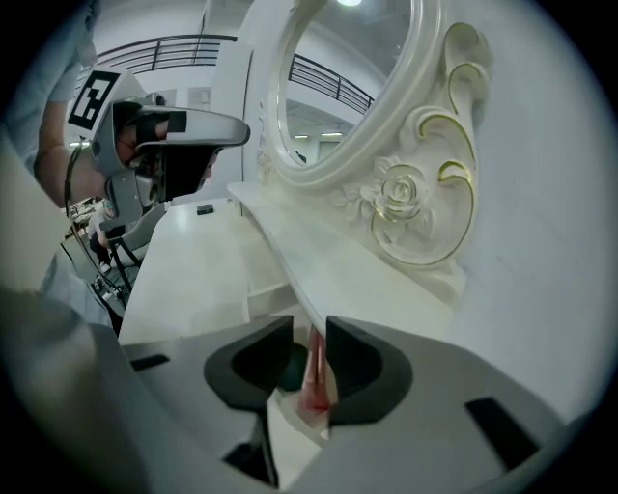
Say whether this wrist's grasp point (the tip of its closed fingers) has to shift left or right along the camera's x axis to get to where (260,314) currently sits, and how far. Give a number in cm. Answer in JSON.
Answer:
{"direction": "left", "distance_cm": 5.4}

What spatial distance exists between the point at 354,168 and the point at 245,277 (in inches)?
10.36

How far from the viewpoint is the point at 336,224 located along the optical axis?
0.26m

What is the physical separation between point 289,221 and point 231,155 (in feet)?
3.51

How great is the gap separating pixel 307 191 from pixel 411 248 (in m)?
0.23

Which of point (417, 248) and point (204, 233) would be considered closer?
point (417, 248)

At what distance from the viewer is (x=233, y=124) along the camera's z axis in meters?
0.10

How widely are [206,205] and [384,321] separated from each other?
644 mm

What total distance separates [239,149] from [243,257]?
3.509 ft

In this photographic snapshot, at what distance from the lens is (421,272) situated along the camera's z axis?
152 millimetres

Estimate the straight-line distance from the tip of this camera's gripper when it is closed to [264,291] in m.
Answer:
0.07

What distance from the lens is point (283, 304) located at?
0.18 metres

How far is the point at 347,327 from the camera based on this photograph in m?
0.08

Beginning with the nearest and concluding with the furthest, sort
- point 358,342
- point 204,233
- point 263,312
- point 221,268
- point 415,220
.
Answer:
point 358,342
point 415,220
point 263,312
point 221,268
point 204,233

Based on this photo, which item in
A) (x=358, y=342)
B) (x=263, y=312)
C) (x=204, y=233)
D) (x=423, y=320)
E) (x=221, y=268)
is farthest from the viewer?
(x=204, y=233)

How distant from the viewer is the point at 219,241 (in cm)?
34.2

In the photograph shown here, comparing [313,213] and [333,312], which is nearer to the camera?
[333,312]

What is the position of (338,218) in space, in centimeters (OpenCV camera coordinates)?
(5.2, -4.7, 25.7)

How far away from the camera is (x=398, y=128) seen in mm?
127

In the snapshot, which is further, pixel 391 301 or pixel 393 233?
pixel 393 233

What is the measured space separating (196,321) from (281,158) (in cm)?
40.6

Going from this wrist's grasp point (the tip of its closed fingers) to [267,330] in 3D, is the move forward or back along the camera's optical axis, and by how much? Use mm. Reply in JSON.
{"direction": "back", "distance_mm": 28}

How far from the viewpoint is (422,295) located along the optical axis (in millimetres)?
146

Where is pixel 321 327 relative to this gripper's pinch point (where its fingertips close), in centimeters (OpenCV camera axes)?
(1.7, 2.3, 1.5)

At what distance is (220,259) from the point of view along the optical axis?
0.29 m

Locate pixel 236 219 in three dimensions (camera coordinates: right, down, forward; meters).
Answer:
(-0.249, -0.084, 0.459)

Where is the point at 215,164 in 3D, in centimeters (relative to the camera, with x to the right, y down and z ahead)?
(-70.4, -60.1, 90.2)
